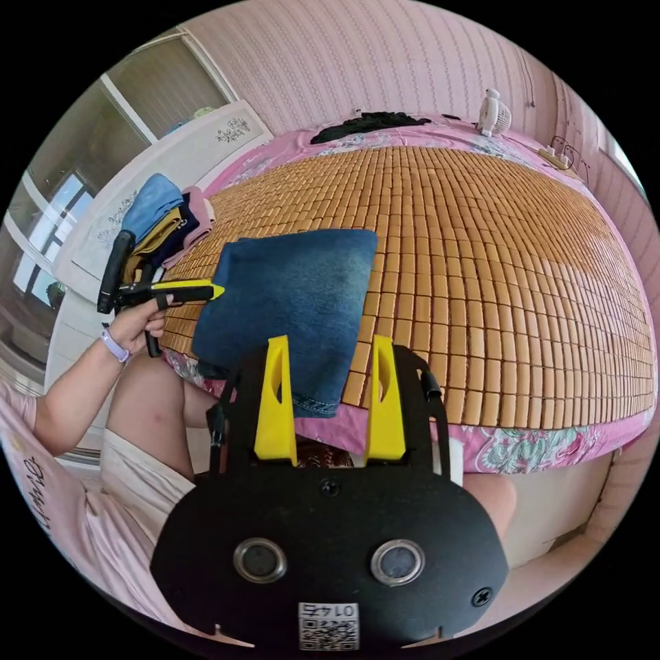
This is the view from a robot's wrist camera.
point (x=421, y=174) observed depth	39.4 cm
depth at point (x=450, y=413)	20.1 cm
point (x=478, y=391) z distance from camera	20.0 cm
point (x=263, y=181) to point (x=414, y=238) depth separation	34.0 cm
